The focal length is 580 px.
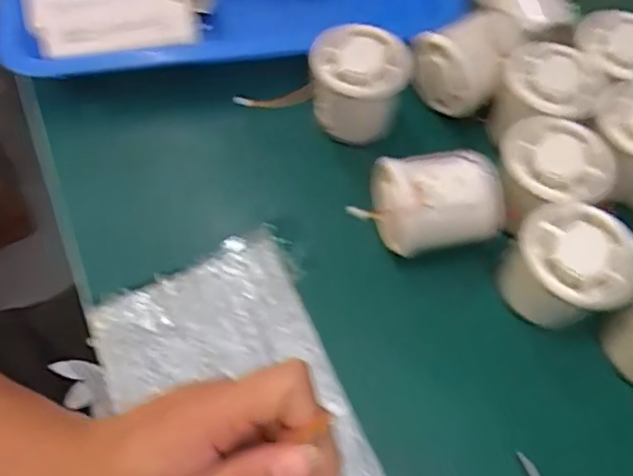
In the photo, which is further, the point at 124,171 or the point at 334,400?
the point at 124,171

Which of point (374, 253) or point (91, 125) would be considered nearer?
point (374, 253)

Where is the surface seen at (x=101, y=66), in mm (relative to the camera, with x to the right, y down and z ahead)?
(-146, -117, 394)

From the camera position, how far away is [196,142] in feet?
1.36

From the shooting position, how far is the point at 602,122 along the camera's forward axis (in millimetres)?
349

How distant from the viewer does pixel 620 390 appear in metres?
0.34

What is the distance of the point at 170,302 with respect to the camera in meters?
0.35

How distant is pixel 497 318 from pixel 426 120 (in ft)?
0.49

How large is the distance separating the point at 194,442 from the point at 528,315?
0.730ft

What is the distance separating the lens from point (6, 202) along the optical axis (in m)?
1.05

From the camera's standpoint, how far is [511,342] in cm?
36.2

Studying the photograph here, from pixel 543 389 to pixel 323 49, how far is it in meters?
0.25

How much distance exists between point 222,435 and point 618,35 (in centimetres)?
34.5

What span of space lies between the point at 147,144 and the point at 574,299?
0.30 metres

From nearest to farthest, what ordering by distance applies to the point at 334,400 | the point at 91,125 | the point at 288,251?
the point at 334,400, the point at 288,251, the point at 91,125

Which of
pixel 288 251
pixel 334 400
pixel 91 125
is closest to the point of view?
pixel 334 400

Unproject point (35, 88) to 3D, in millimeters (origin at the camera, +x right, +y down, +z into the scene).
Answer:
(-193, -102, 397)

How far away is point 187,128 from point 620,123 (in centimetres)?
28.3

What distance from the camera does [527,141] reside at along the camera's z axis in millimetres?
339

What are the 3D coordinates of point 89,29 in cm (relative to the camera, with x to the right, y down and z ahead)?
(-16.1, -14.8, 41.0)

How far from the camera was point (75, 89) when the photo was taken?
1.334 ft

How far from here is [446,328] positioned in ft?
1.21

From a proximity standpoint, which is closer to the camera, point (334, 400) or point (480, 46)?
point (334, 400)
